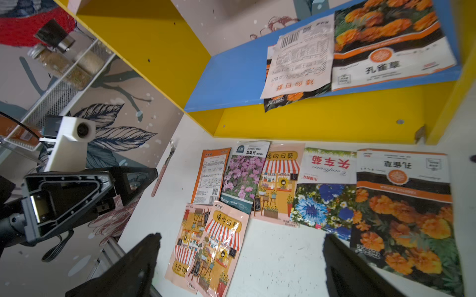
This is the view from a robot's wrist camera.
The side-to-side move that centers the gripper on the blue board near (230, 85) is 2.3 cm to the left.
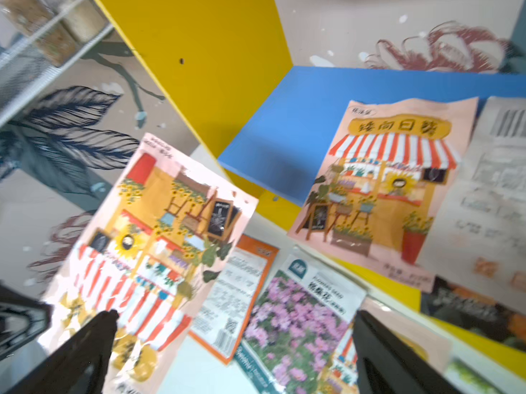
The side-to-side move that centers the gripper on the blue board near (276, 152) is 5.6 cm to the right.
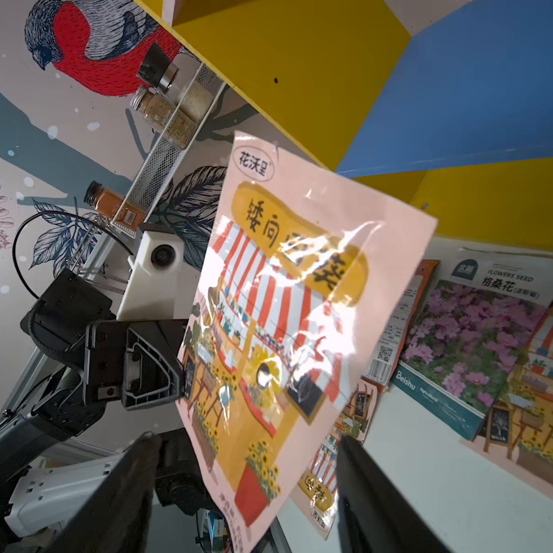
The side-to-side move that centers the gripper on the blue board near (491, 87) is 20.7 cm to the right.
